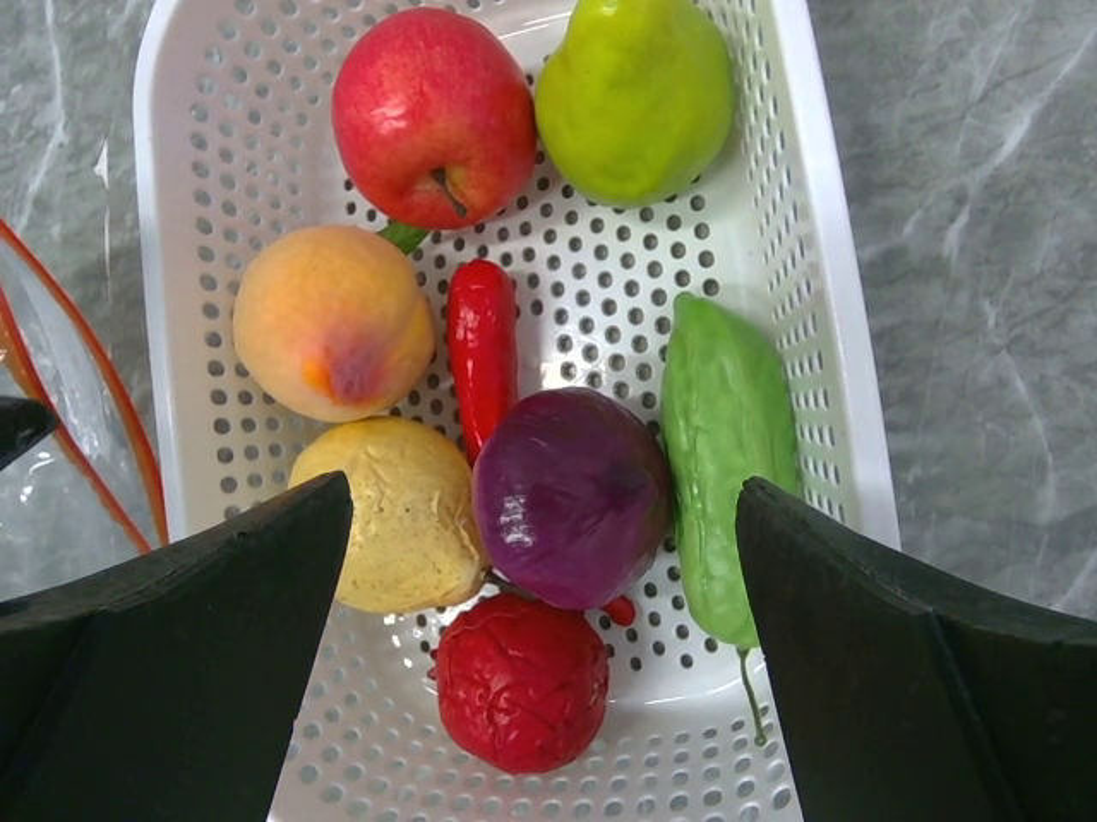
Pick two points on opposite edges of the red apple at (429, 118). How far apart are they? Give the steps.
Real size ≈ 7.4 cm
Edges: (334, 132), (531, 104)
Size in the image = √((531 - 334)² + (132 - 104)²) = 199 px
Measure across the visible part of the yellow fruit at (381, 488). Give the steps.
Real size ≈ 7.4 cm
Edges: (369, 421), (405, 611)
Size in the image = √((405 - 369)² + (611 - 421)²) = 193 px
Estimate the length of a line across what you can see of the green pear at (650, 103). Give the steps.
Real size ≈ 7.0 cm
Edges: (535, 103), (732, 103)
Size in the image = 732 - 535 = 197 px
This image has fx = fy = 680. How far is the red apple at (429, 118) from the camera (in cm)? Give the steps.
Distance from the camera = focal length × real size / size in the image = 680 × 7.4 / 199 = 25.3 cm
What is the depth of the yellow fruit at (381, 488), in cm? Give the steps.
Distance from the camera = focal length × real size / size in the image = 680 × 7.4 / 193 = 26.1 cm
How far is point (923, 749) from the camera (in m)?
0.071
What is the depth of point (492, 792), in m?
0.247
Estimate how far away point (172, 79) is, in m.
0.259
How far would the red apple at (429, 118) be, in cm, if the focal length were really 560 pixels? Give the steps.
Distance from the camera = focal length × real size / size in the image = 560 × 7.4 / 199 = 20.8 cm
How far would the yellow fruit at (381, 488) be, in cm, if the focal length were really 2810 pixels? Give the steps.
Distance from the camera = focal length × real size / size in the image = 2810 × 7.4 / 193 = 107.7 cm
